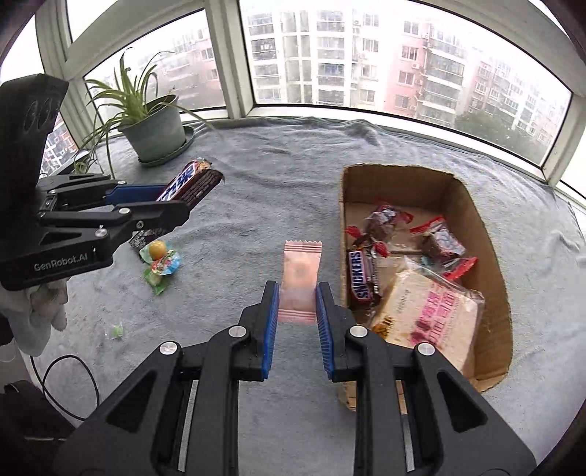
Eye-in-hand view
(1) Is distance camera to the pink sachet located at (300, 276) smaller than 30 centimeters?
A. Yes
B. No
Solution: A. Yes
(2) Is distance camera to the spot at (356, 274) smaller than 50 centimeters?
A. Yes
B. No
Solution: A. Yes
(3) Is distance camera to the spot at (375, 279) smaller than 9 centimeters?
A. No
B. Yes
Solution: A. No
(4) Is distance camera to the spot at (175, 310) smaller than 44 centimeters?
A. No
B. Yes
Solution: B. Yes
(5) Is distance camera to the spot at (244, 365) smaller than 10 centimeters?
A. Yes
B. No
Solution: A. Yes
